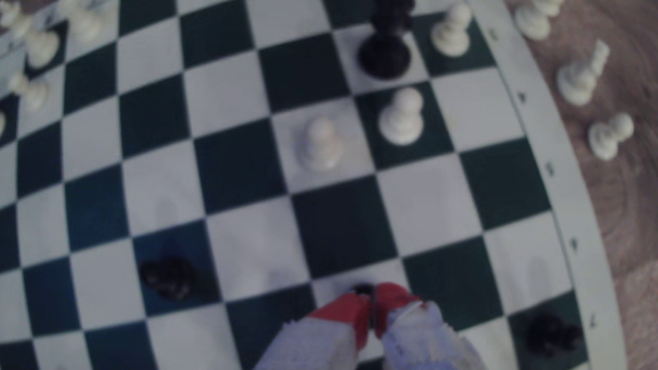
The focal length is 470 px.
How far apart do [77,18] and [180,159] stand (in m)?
0.109

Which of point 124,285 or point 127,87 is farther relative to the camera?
point 127,87

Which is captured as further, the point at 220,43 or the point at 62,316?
the point at 220,43

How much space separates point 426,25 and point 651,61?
0.153 metres

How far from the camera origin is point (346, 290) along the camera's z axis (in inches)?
7.23

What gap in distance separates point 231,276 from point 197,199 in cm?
3.7

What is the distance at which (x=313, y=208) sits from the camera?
0.194 metres

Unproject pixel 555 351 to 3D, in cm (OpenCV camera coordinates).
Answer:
(9.0, 6.6, 15.6)

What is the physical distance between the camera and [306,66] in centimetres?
21.3

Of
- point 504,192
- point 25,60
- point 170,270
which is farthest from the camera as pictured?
point 25,60

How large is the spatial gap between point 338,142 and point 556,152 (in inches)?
4.13

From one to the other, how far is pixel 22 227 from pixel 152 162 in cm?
8.7

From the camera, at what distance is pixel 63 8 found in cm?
19.6

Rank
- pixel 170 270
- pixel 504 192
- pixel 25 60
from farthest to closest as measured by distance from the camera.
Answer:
pixel 25 60
pixel 504 192
pixel 170 270

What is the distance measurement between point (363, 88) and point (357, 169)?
0.039 meters

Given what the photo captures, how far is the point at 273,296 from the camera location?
184 mm

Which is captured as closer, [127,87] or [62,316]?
[62,316]

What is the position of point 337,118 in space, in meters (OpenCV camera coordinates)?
(0.004, -0.029, 0.205)

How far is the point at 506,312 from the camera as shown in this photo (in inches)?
7.03

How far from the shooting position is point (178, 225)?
0.193 m

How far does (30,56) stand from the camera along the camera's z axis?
215 mm

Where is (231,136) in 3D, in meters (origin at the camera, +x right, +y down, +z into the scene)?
(-0.043, -0.022, 0.204)

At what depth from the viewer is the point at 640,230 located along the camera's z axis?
18.7cm
